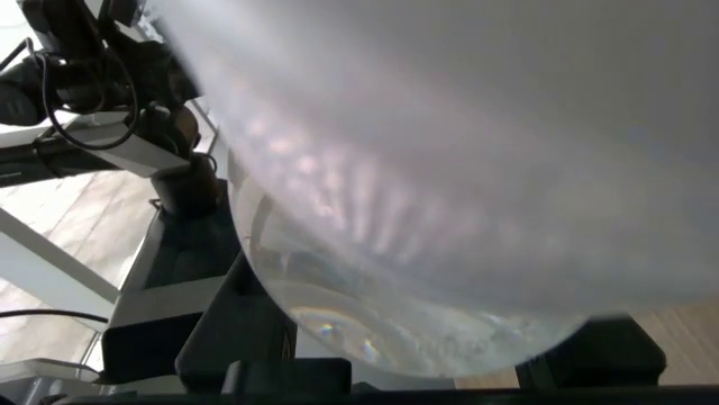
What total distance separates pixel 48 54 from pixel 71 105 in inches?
2.11

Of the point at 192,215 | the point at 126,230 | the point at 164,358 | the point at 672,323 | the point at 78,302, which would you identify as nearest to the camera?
the point at 672,323

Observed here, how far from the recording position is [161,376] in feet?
1.303

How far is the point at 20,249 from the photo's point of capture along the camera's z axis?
127.9 centimetres

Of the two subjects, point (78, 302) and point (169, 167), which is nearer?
point (169, 167)

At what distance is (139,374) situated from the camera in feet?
1.298

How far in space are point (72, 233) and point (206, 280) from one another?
6.436 feet

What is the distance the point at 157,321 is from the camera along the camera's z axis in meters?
0.405

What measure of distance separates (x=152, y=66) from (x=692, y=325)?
593 mm

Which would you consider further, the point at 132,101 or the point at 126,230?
the point at 126,230

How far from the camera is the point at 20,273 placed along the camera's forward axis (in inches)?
52.18

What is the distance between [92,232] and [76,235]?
100 mm

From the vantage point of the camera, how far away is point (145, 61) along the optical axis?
16.11 inches

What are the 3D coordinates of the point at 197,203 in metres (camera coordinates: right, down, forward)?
(-0.228, 0.003, 0.522)

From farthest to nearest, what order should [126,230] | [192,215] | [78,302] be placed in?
[126,230]
[78,302]
[192,215]

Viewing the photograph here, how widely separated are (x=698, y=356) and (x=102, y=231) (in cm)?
222.2

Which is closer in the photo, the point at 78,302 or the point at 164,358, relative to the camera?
the point at 164,358

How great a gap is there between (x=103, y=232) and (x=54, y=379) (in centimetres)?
178.7

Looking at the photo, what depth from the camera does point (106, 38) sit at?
394 mm

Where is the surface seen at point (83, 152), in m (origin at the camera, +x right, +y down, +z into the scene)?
(-0.331, -0.059, 0.441)

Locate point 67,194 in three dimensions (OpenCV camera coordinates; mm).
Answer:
(-1769, -43, 2225)

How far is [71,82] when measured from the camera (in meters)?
0.403

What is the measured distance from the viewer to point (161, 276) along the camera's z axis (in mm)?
455
